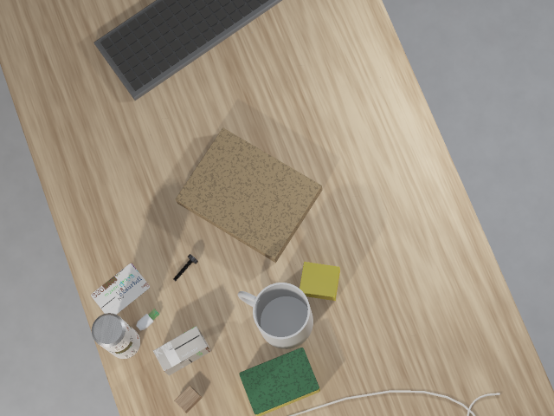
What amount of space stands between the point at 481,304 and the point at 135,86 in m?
0.691

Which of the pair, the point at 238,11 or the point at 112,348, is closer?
the point at 112,348

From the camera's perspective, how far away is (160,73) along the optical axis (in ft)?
7.193

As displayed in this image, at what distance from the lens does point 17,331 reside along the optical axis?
2791mm

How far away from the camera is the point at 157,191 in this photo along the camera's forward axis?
84.88 inches

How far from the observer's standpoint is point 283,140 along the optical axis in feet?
7.090

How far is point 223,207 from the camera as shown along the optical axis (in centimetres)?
210.9

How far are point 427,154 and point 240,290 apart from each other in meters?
0.386

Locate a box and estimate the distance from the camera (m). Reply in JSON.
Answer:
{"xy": [182, 351], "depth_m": 2.030}

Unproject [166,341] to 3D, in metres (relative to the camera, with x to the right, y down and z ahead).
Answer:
(-0.180, 0.217, 2.088)

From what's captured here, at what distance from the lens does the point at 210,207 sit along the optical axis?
2.111 m

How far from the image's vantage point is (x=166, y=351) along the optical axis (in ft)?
6.668

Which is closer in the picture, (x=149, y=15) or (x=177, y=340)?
(x=177, y=340)

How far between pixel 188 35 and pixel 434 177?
19.37 inches

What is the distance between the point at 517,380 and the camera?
2.026 m

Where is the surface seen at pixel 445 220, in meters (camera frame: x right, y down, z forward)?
(0.277, 0.021, 2.103)

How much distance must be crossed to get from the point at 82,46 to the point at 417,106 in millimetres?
593

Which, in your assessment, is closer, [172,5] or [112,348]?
[112,348]

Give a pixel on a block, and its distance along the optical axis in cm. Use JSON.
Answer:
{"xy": [319, 281], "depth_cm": 206.3}
